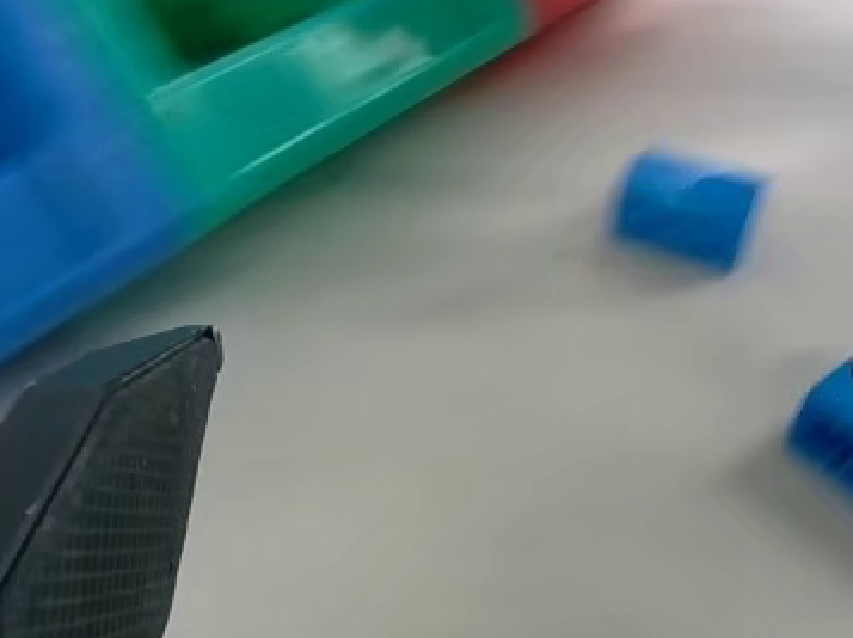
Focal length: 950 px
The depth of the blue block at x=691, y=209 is 217 mm.
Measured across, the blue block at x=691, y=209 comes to 30 mm.
